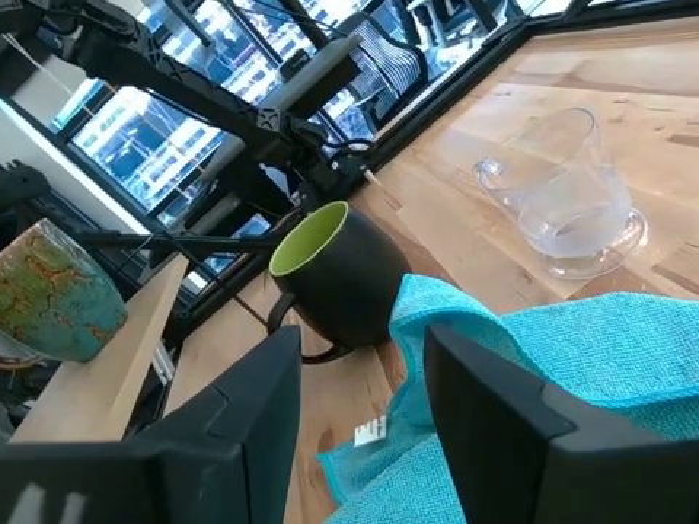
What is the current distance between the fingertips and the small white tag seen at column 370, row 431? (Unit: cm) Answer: Approximately 23.4 cm.
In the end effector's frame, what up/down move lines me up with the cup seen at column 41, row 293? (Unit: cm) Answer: Down by 10.3 cm.
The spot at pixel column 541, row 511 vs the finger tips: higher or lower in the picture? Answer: Lower.
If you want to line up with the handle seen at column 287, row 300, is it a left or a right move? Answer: Left.
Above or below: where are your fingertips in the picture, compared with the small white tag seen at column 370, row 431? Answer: Above.
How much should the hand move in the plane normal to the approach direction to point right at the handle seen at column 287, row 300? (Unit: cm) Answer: Left by 4.0 cm, down by 10.2 cm.
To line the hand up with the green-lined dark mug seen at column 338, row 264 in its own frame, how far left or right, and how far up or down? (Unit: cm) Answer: Left by 0.1 cm, down by 7.0 cm.
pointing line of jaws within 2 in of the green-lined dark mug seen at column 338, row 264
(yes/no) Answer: No.
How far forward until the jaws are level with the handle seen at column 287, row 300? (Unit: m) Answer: Approximately 0.243 m.
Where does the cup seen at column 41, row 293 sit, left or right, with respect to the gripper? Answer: Left.
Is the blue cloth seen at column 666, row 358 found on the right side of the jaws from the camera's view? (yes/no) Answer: Yes.
